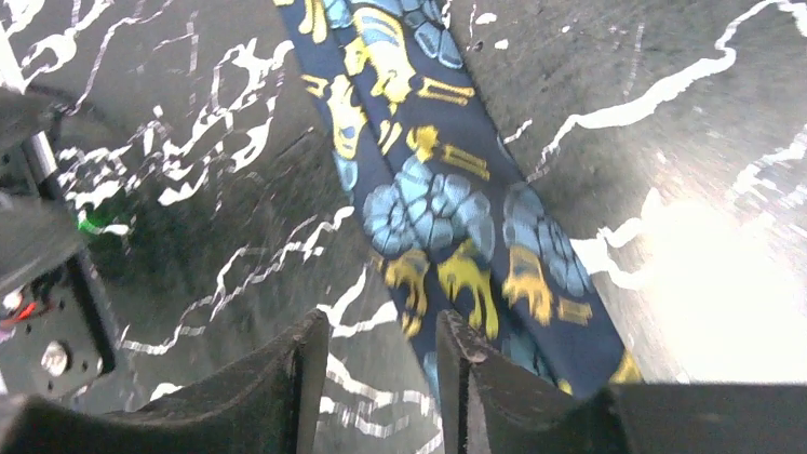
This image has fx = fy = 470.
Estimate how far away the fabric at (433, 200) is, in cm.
18.5
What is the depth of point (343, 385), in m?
0.214
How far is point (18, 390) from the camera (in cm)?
31.8
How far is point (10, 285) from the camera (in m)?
0.116
